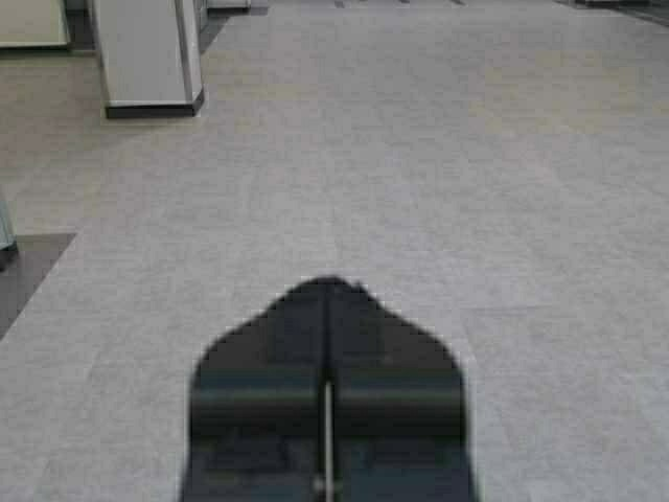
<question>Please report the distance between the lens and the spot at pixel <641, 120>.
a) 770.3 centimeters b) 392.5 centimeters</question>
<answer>b</answer>
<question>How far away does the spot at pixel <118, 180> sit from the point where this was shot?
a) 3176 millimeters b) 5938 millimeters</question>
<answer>a</answer>
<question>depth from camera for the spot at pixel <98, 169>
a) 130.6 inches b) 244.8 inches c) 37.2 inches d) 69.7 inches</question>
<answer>a</answer>
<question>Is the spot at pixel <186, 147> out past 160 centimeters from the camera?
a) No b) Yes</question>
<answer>b</answer>
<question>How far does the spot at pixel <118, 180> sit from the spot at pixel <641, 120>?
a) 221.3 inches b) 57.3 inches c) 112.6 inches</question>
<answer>c</answer>
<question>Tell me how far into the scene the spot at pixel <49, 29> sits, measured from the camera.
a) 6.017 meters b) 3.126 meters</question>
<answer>a</answer>
